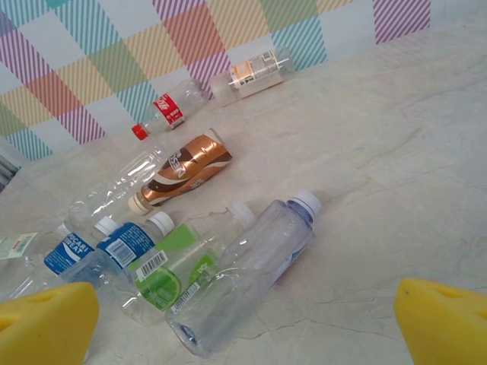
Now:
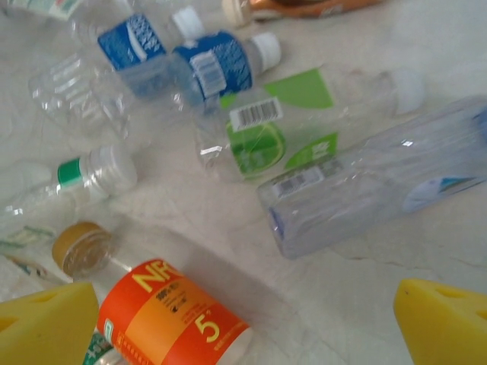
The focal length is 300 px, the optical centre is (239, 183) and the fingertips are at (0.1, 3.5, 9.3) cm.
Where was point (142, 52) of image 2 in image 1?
[76, 256]
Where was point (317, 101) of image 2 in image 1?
[186, 241]
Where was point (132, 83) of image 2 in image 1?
[69, 277]
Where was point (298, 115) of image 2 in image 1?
[177, 254]
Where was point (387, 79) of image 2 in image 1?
[228, 212]
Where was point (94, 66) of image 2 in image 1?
[42, 279]
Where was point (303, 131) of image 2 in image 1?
[184, 263]
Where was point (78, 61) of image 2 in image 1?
[30, 281]
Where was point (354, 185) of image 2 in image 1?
[222, 283]
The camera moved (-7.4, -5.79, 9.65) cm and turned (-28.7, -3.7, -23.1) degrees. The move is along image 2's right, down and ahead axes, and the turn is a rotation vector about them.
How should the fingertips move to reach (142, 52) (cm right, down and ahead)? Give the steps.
In image 1: (76, 256)
Lens distortion: small, but the point shifts too little to triangulate reliably
Depth ≈ 25.1 cm
Right of the camera ≈ -8.2 cm
Down from the camera ≈ -11.1 cm
Offset = (right, down, depth) - fingertips = (-8.2, -11.1, 25.1) - (0.1, 3.5, 9.3) = (-8.3, -14.6, 15.8) cm
Would the fingertips close on that exact spot? no
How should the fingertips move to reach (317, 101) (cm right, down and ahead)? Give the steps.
In image 1: (186, 241)
Lens distortion: small
Corrected for the turn = (186, 241) rotated by (28.7, 3.7, 23.1) degrees = (216, 68)
Shift in x = 216 - 317 = -101 px
Pixels from centre = 216 - 239 = -23 px
Depth = (focal length × move right - pixels from centre × move ahead) / shift = (300 × (-7.4) - (-23) × 9.65) / (-101) = (-2220 - (-221.95)) / (-101) = -1998.05 / (-101) = 19.8 cm
Right of the camera = (x - centre x) × depth / focal length = (317 - 239) × 19.8 / 300 = 5.1 cm
Down from the camera = (y - centre y) × depth / focal length = (101 - 183) × 19.8 / 300 = -5.4 cm
Offset = (right, down, depth) - fingertips = (5.1, -5.4, 19.8) - (0.1, 3.5, 9.3) = (5.0, -8.9, 10.5) cm
Would the fingertips close on that exact spot? no
